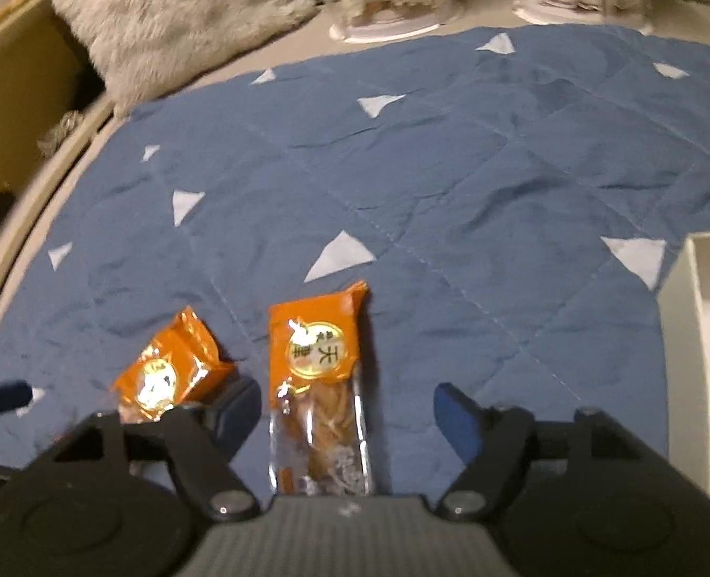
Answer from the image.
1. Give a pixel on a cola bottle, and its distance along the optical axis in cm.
There isn't a cola bottle in this view.
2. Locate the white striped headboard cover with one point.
I don't see the white striped headboard cover anywhere in the frame.
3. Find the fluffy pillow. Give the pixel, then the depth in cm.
(x=165, y=10), 41.7 cm
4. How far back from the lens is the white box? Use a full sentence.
From where the picture was taken, the white box is about 11.9 cm away.
